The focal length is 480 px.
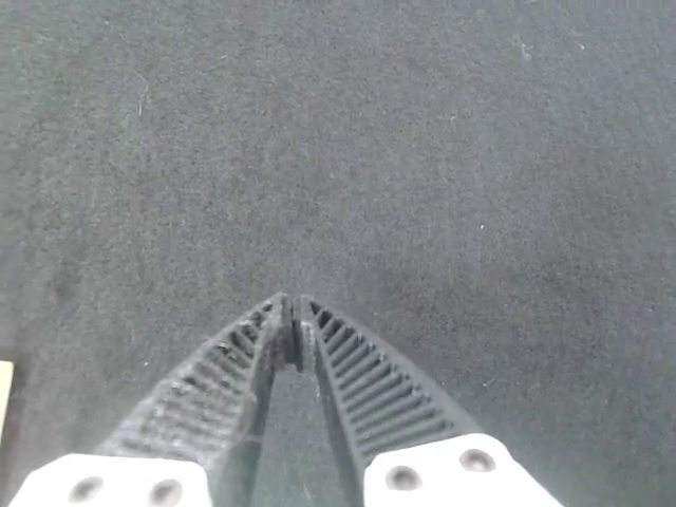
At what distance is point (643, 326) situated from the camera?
182mm

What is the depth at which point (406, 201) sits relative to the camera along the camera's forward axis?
0.19m

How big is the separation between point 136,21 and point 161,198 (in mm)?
81

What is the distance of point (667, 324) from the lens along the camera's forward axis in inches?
7.18

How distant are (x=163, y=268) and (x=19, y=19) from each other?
127 millimetres

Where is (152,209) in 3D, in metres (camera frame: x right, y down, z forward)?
(-0.068, -0.014, 0.182)

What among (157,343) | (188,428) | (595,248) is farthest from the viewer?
(595,248)

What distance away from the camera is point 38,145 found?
0.610ft

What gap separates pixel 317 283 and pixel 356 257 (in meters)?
0.02

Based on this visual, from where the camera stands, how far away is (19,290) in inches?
6.71

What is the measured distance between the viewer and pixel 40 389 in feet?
0.53

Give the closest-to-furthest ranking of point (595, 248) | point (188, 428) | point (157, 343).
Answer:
point (188, 428)
point (157, 343)
point (595, 248)

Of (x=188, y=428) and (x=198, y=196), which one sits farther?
(x=198, y=196)

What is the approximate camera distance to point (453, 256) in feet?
0.60

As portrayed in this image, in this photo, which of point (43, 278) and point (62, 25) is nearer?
point (43, 278)

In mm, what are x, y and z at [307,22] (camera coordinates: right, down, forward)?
(-11, -97, 209)

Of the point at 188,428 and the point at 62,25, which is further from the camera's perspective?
the point at 62,25

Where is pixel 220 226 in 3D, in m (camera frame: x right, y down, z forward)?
(-0.042, -0.007, 0.182)

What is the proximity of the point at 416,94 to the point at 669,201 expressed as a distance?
11.2 centimetres

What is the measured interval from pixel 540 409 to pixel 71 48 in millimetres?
230

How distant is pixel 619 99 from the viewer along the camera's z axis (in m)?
0.21

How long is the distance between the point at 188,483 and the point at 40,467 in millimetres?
117

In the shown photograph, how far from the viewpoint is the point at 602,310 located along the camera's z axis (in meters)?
0.18
